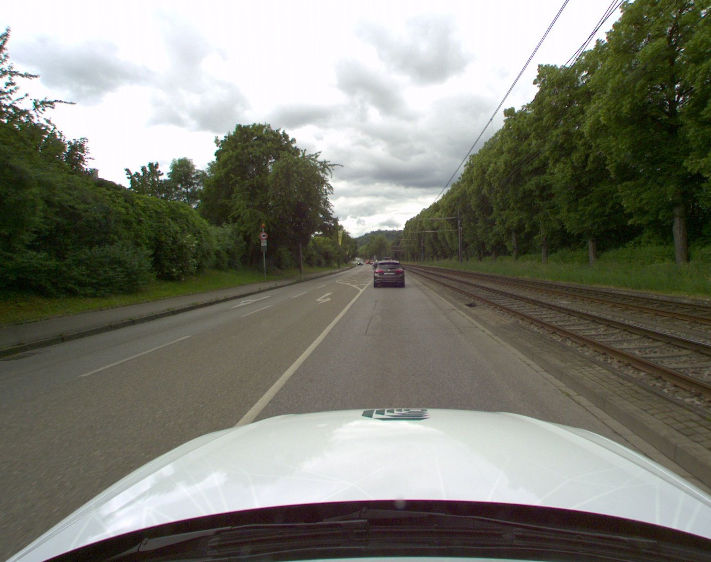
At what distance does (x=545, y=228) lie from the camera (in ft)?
106

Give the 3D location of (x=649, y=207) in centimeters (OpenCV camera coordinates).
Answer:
(1450, -354, 1833)

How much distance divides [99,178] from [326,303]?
482 inches

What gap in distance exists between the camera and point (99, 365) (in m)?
6.81

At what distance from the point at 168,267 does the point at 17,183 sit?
12.7 metres

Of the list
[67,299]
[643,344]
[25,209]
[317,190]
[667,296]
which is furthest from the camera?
[317,190]

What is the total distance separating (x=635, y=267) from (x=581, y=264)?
16.6ft

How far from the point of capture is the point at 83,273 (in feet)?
49.2

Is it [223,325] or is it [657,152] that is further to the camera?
[657,152]

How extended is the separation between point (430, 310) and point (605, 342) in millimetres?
5317

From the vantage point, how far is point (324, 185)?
121 feet

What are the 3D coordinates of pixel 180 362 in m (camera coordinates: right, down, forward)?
(-2.65, 1.23, 6.54)

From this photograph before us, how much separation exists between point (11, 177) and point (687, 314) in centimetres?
1588

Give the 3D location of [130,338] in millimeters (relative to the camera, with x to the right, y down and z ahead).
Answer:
(-4967, 1243, 9543)

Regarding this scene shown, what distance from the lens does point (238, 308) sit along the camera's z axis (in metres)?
14.7

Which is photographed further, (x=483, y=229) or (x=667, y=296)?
(x=483, y=229)

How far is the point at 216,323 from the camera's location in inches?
438

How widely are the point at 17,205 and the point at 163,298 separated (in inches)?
354

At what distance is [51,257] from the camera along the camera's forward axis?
15.1 metres

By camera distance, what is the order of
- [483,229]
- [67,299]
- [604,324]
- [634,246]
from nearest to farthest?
[604,324]
[67,299]
[634,246]
[483,229]

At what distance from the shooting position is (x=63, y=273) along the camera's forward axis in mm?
15356

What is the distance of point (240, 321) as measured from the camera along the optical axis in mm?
10953

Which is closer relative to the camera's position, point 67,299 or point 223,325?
point 223,325
